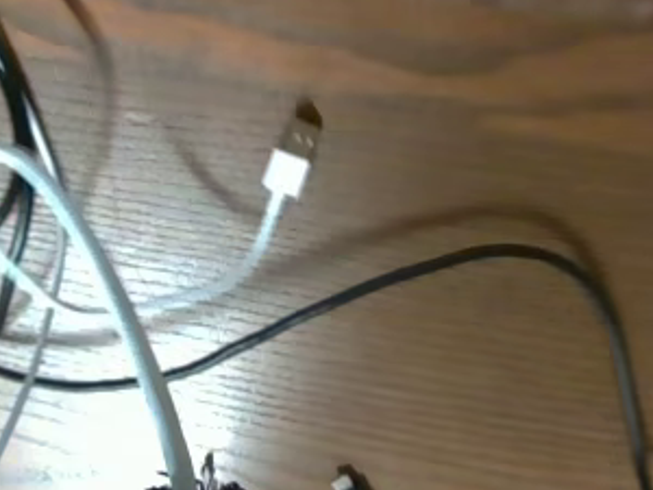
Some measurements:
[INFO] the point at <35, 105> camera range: 9.9 inches
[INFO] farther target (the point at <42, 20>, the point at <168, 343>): The point at <168, 343>
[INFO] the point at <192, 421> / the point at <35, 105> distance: 5.8 inches
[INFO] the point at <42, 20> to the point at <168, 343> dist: 5.3 inches
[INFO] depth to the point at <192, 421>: 11.8 inches
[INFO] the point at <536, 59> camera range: 9.9 inches
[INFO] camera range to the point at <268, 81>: 9.9 inches
